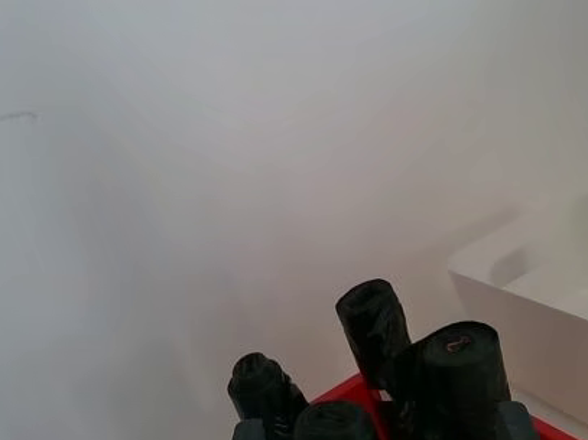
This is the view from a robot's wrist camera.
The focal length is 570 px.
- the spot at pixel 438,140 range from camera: 58.6 centimeters
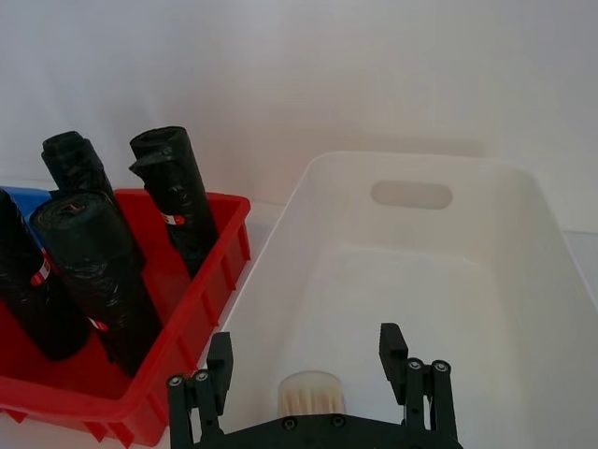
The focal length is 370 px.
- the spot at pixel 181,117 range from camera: 46.4 centimeters
